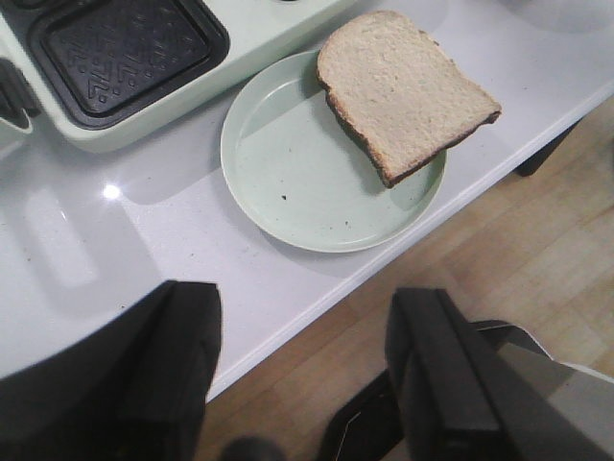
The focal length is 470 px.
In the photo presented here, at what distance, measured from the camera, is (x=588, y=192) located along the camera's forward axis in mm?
1277

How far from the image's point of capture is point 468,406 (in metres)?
0.077

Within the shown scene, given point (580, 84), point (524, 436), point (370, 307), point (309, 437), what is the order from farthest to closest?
point (370, 307) > point (309, 437) > point (580, 84) > point (524, 436)

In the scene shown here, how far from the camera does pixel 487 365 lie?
8.5 cm

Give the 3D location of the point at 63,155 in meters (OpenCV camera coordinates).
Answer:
(-0.208, -0.047, 0.407)

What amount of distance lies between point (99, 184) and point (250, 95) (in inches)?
5.83

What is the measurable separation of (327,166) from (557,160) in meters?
1.132

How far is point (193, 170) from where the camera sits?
40.3cm

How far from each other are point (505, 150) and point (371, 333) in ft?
2.664

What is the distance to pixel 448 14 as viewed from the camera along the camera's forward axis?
1.521 ft

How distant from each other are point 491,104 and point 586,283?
1.017m

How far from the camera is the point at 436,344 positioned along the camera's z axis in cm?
9.1

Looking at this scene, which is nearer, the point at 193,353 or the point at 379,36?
the point at 193,353

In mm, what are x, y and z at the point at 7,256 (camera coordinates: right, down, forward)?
(-238, 37, 378)

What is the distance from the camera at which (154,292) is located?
106mm

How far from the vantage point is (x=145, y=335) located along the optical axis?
0.091 m

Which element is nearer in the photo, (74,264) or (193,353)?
(193,353)

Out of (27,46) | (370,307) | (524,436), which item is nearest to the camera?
(524,436)

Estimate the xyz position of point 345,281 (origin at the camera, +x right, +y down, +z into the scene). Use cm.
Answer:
(3.0, 5.6, 37.0)

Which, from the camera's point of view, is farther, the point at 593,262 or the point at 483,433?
the point at 593,262

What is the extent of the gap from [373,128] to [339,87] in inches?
1.86

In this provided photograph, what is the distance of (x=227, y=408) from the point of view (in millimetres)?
1085

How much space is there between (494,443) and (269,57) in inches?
14.66
